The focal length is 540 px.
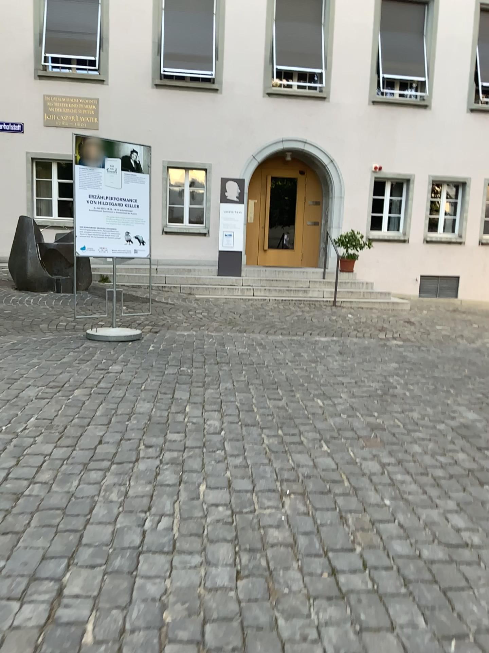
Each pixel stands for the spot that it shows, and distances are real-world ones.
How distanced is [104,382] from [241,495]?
198cm

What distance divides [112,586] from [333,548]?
0.90 m

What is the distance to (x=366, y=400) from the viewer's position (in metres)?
4.45

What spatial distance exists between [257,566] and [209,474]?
784 millimetres

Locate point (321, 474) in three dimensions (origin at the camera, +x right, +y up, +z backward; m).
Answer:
(0.42, -0.84, -2.93)

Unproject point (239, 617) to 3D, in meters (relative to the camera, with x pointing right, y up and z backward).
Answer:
(-0.01, -0.98, -1.78)

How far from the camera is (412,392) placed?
485 cm

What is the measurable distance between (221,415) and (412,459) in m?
1.27

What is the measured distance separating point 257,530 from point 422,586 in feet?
2.23

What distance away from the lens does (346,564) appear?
2127mm

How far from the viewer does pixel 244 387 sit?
14.6ft

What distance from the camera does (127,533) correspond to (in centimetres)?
219

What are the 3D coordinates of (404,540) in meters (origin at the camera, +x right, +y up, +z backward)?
(0.70, -0.96, -2.35)

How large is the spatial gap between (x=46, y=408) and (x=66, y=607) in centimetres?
200

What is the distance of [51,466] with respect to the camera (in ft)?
9.02

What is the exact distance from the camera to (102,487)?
256cm

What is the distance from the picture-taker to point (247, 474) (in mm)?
2838

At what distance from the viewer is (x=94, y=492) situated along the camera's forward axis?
2510 mm
